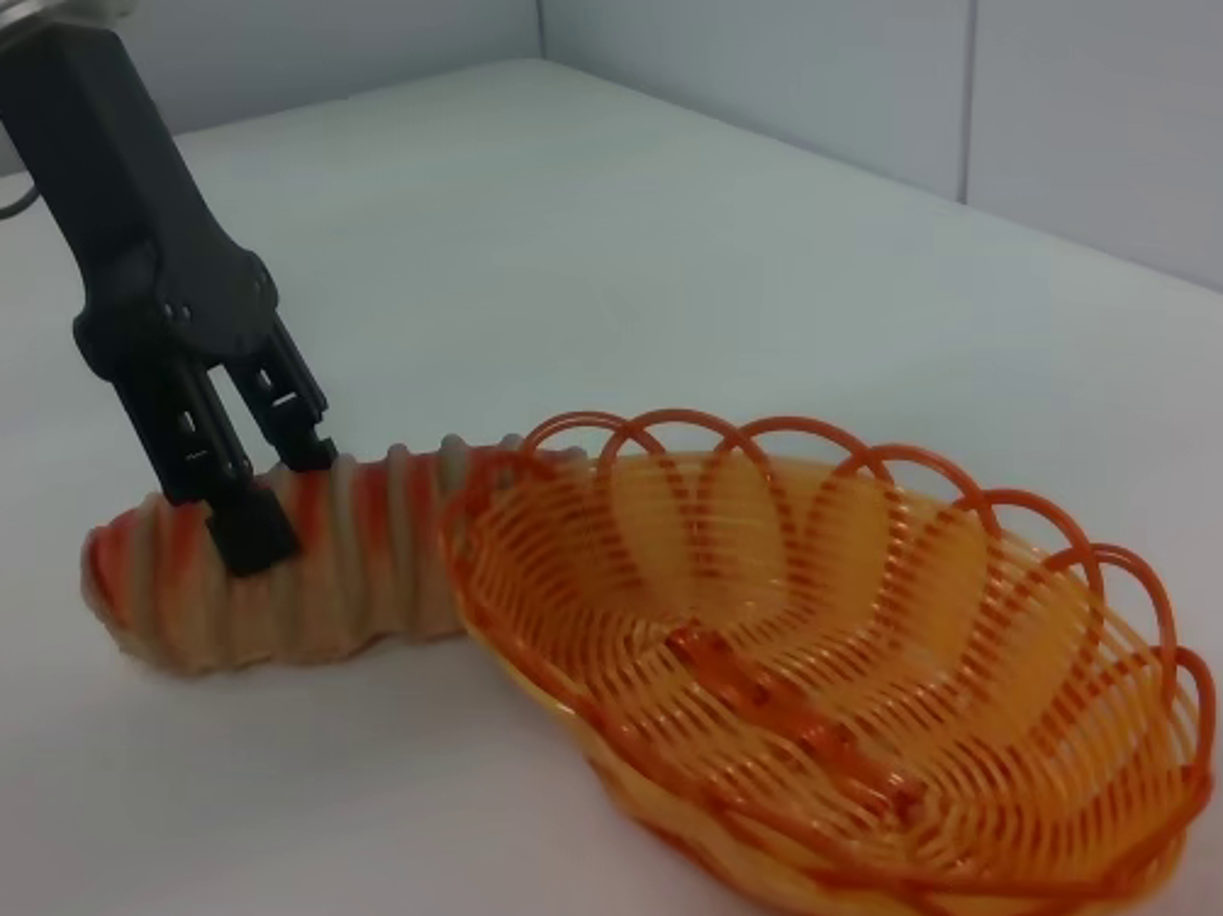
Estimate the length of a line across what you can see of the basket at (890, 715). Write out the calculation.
Actual size ≈ 19.5 cm
Edge pixels: (458, 495), (1186, 831)
Apparent size = √((1186 − 458)² + (831 − 495)²) = 802 px
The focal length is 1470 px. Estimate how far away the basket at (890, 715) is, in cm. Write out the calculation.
Depth = focal length × actual size / apparent size = 1470 × 19.5 / 802 = 35.7 cm
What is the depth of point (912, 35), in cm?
69.0
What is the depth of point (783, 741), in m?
0.359
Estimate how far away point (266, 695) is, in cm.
41.3
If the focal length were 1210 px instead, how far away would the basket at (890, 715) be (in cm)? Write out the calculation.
Depth = focal length × actual size / apparent size = 1210 × 19.5 / 802 = 29.4 cm
